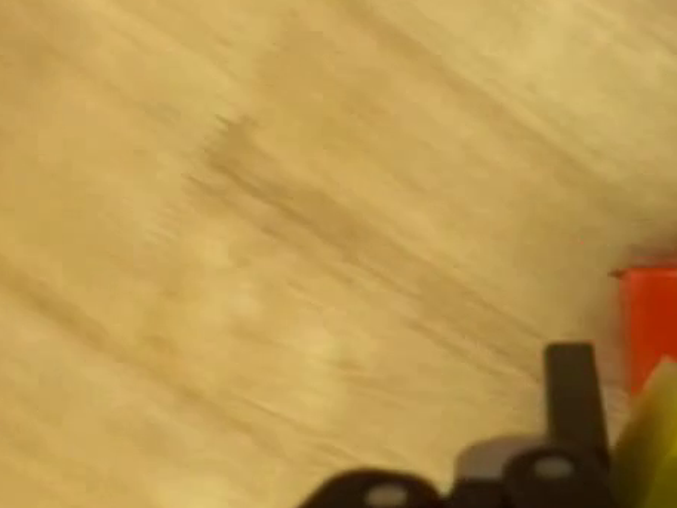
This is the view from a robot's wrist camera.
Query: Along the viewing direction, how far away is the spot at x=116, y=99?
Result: 35.5cm
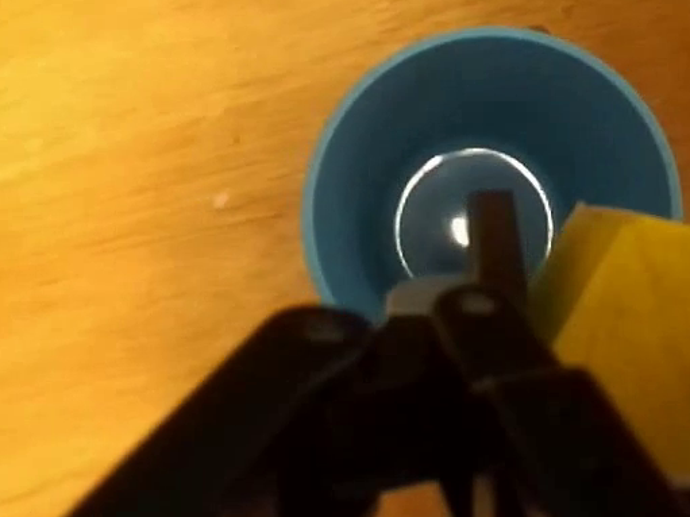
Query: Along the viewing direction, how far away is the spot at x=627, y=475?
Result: 8.8cm
